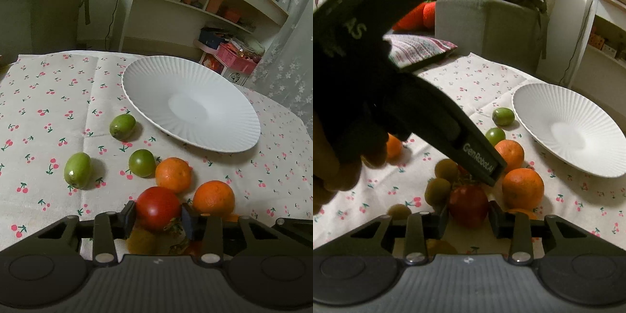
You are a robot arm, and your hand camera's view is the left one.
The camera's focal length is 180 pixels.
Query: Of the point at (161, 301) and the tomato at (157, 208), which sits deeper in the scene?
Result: the tomato at (157, 208)
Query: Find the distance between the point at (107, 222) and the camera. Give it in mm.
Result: 91 mm
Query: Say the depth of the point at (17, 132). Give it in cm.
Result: 17.4 cm
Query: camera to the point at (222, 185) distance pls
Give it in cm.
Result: 16.2 cm
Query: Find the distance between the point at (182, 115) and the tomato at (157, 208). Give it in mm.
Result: 160 mm
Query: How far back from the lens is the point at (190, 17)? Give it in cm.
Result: 98.8 cm
